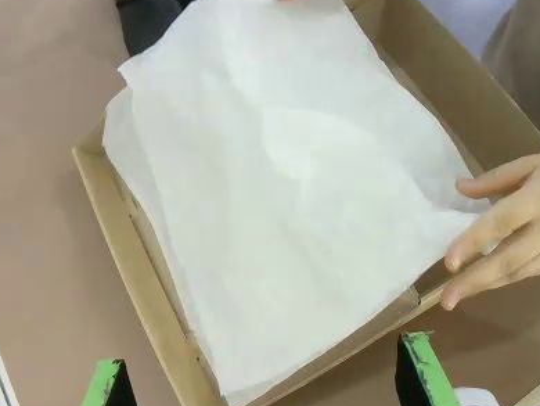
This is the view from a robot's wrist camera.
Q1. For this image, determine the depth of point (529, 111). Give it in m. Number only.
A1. 0.537

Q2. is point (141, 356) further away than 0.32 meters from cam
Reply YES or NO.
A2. YES

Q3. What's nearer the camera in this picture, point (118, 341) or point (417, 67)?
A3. point (118, 341)

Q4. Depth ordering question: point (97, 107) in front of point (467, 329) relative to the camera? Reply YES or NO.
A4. NO

